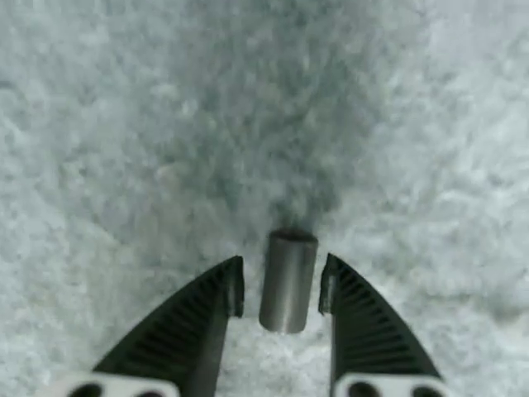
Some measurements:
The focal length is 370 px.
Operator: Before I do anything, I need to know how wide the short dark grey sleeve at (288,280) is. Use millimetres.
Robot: 17 mm
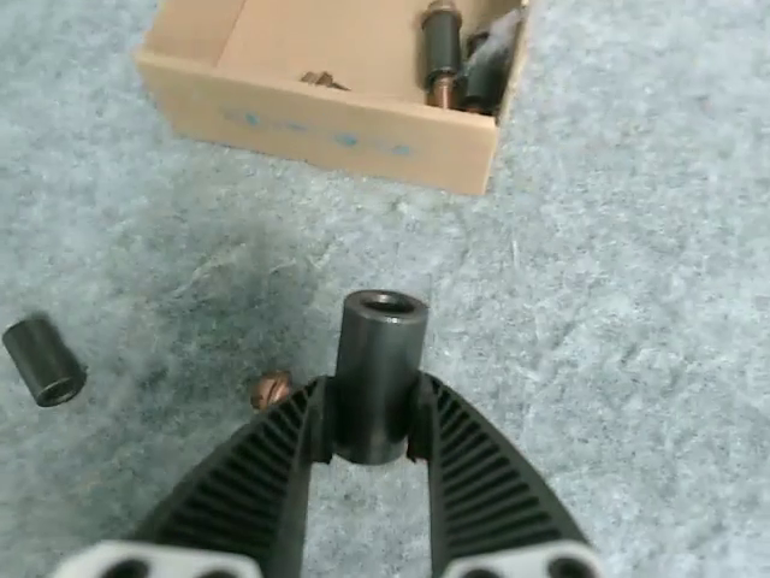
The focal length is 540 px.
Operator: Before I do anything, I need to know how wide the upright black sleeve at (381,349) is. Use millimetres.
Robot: 19 mm
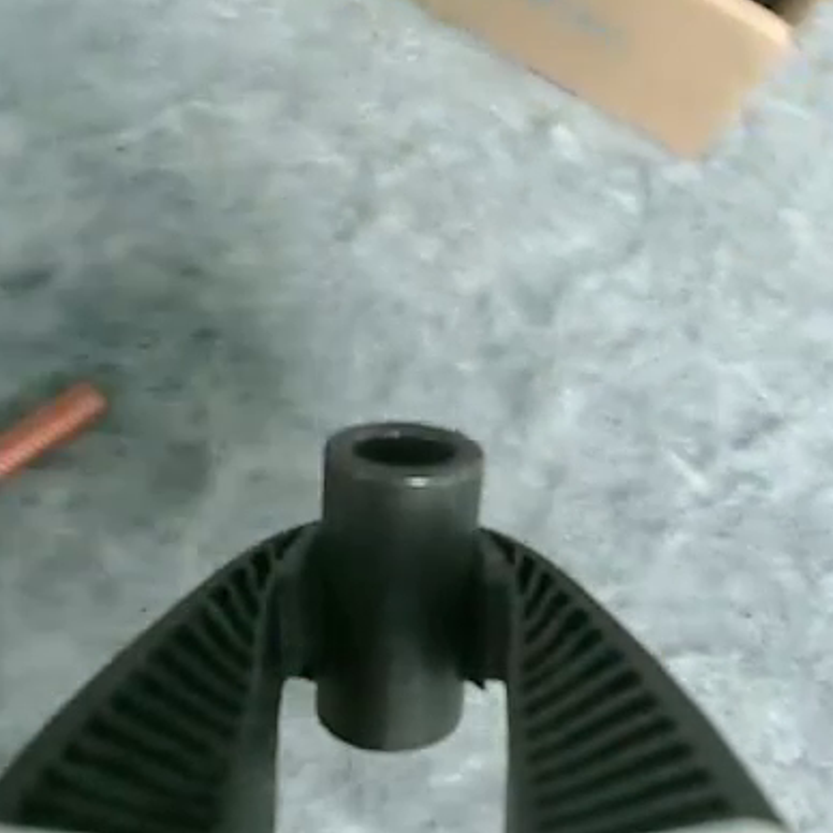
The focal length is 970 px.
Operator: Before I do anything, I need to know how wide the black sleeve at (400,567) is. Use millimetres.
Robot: 22 mm
